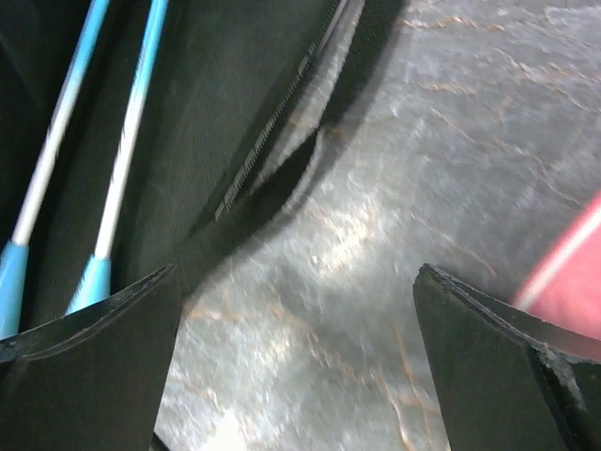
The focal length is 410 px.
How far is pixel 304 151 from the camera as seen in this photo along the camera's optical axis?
18.1 cm

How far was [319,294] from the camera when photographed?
17.3 cm

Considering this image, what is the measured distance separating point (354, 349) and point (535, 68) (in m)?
0.126

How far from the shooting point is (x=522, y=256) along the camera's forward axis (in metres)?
0.142

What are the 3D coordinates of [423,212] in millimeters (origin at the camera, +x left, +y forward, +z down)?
(-48, 158, -5)

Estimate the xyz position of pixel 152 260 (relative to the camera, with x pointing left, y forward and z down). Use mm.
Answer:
(74, 204, 18)

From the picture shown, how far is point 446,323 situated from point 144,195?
0.157 meters

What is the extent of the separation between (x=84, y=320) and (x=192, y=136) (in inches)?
4.96

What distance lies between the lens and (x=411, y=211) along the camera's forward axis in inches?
6.28

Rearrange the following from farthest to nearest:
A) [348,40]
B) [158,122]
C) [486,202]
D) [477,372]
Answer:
[158,122] → [348,40] → [486,202] → [477,372]

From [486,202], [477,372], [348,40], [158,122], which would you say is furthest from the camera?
[158,122]

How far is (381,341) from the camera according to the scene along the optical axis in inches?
6.29

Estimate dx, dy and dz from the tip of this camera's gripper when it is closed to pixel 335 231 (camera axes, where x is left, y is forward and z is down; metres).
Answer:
(-0.016, 0.023, -0.015)

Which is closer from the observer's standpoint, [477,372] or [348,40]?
[477,372]

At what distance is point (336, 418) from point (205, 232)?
0.335 feet

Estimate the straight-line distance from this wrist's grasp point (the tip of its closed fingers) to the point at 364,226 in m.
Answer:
0.036

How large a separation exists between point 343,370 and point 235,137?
115mm

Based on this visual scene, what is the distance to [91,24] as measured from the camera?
0.167 m

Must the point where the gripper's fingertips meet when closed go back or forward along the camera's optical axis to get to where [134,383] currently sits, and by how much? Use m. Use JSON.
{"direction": "back", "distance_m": 0.045}

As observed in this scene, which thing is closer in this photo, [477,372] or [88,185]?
[477,372]

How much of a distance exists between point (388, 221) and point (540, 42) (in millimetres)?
84

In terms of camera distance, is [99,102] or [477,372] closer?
[477,372]

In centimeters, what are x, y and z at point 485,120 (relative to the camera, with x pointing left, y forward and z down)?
(-6.9, 15.1, -3.9)

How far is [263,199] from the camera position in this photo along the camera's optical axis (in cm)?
18.8

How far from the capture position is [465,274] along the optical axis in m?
0.149

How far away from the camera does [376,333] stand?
16.1 centimetres

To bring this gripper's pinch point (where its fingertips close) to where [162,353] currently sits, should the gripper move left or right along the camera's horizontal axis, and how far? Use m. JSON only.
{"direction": "left", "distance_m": 0.042}
